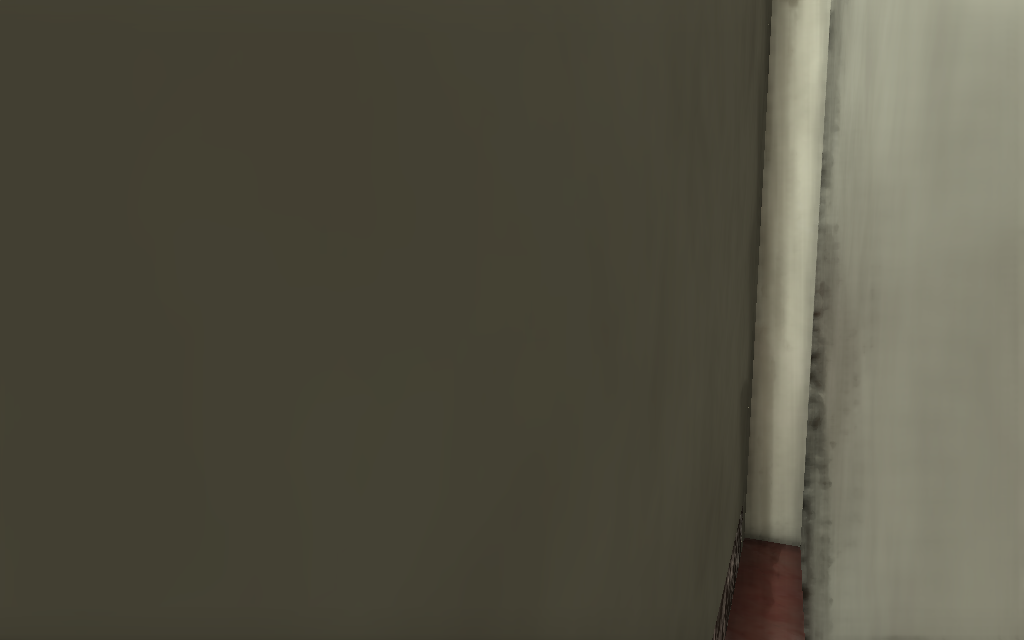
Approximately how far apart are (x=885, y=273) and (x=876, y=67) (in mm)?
167

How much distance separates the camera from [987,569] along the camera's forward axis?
0.146m

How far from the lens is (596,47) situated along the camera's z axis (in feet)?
0.647

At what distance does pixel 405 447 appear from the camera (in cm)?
10.8

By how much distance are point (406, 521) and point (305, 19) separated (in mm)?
76

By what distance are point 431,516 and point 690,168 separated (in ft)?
1.042

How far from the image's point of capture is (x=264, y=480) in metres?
0.079

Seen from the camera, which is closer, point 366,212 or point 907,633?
point 366,212

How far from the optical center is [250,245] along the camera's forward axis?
75mm

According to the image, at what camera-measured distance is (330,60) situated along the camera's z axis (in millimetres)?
86

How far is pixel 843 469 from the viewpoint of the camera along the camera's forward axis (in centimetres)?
48.7

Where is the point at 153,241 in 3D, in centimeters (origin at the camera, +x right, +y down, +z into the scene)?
(-3.5, -0.8, 6.4)

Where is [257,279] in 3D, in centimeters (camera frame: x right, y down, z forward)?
(-2.9, -0.5, 7.6)

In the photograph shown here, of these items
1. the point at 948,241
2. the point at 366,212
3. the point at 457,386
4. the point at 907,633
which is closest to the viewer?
the point at 366,212

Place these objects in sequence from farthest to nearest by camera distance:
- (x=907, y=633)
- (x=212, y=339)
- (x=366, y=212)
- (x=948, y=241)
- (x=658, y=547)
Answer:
(x=658, y=547), (x=907, y=633), (x=948, y=241), (x=366, y=212), (x=212, y=339)

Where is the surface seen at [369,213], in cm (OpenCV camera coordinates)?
(-2.1, -1.5, 9.6)

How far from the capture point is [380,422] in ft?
0.332

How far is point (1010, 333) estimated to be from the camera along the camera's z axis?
13.9 cm

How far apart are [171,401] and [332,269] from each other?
0.029 metres

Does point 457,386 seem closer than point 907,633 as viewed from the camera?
Yes

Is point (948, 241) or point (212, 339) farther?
point (948, 241)

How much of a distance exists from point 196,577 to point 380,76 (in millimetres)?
70

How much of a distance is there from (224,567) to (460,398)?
2.28 inches
